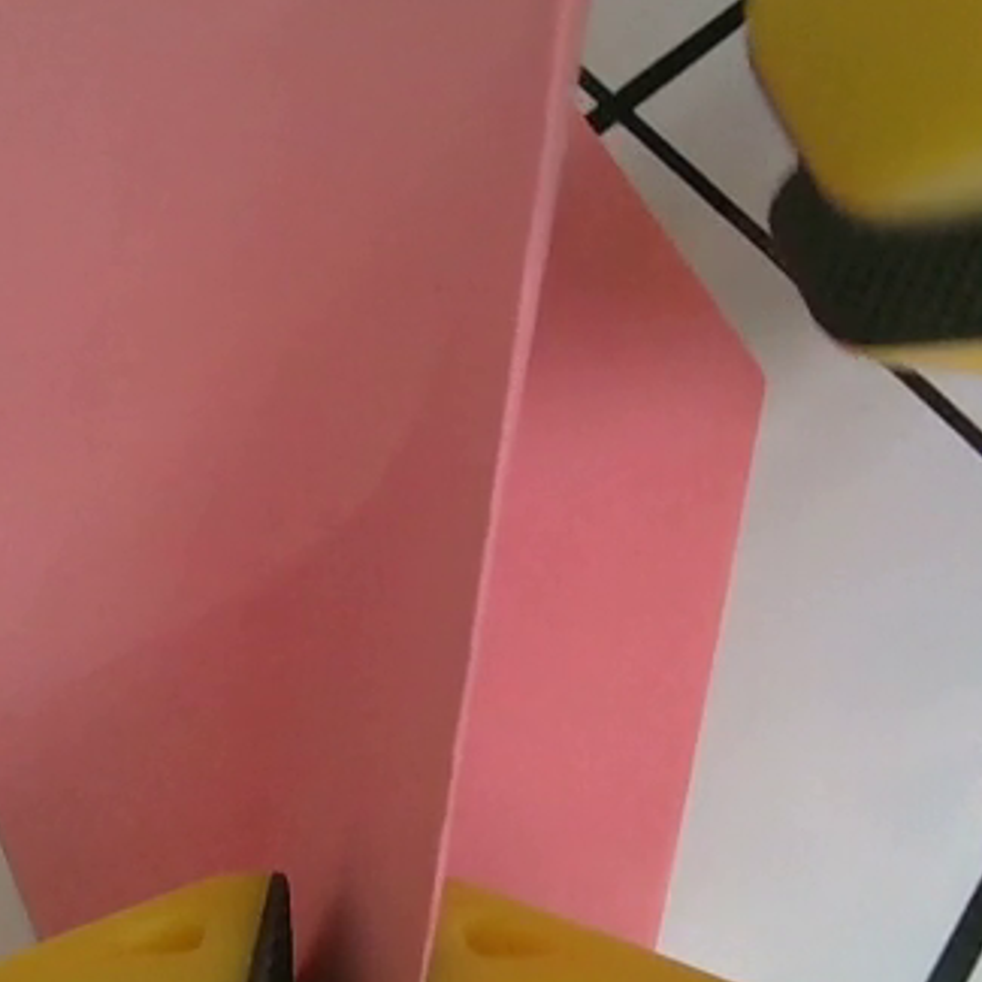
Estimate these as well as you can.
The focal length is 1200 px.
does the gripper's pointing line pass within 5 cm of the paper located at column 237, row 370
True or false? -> true
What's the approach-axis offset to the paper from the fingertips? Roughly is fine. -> 6 cm
